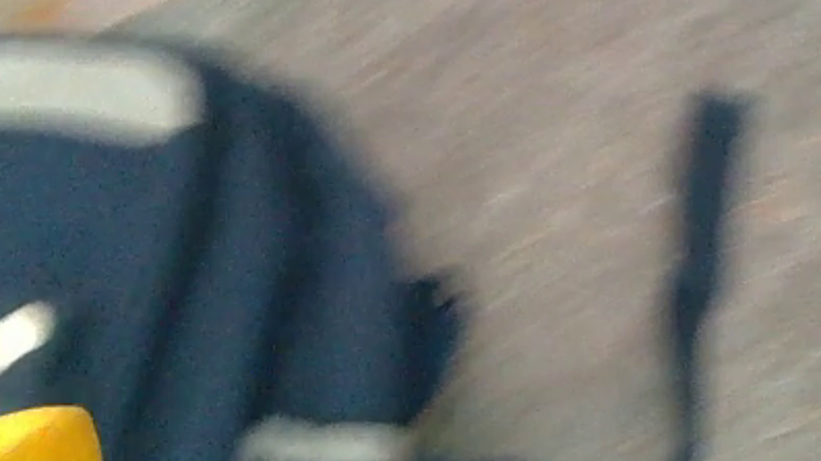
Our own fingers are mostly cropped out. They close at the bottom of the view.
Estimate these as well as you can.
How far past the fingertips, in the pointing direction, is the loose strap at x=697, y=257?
199 mm
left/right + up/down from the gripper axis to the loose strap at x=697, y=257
75 mm to the right and 105 mm down
